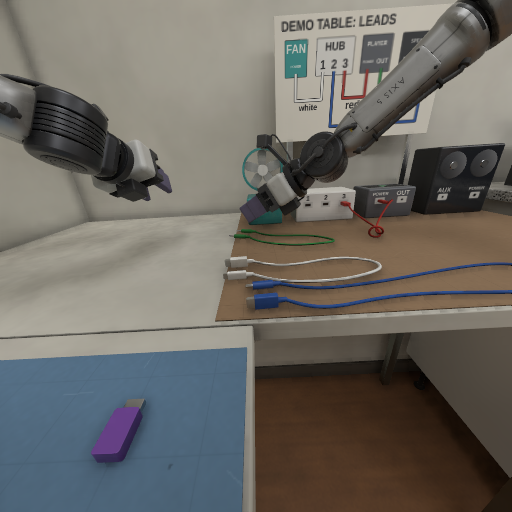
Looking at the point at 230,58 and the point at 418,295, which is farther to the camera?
the point at 230,58

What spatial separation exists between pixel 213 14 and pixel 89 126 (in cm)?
55.0

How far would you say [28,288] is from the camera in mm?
312

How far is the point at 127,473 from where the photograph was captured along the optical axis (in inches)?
4.42

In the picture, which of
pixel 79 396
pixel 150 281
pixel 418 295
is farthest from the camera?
pixel 150 281

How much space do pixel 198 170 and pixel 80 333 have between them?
1.922 ft

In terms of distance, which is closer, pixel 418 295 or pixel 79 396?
pixel 79 396

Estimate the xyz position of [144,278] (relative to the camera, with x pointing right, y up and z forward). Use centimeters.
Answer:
(-17.0, -3.4, 32.0)

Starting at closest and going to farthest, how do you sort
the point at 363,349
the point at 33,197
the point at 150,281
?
1. the point at 150,281
2. the point at 33,197
3. the point at 363,349

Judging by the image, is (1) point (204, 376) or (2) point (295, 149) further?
(2) point (295, 149)

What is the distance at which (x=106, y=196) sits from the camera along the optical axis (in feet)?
2.33

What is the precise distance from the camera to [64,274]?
0.35 m

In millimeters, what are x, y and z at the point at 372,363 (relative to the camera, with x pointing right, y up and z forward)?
(572, -528, 1030)

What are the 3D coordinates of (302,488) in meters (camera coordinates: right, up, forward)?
(0.155, -0.776, 0.700)

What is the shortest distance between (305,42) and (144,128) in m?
0.49

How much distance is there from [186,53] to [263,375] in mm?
1266

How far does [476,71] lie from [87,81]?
3.576ft

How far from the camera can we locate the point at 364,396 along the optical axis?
0.96 meters

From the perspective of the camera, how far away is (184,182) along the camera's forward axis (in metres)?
0.70

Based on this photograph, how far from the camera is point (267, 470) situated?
747mm

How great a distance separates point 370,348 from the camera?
100.6cm

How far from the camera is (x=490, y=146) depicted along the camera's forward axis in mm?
486

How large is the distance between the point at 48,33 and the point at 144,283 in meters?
0.76
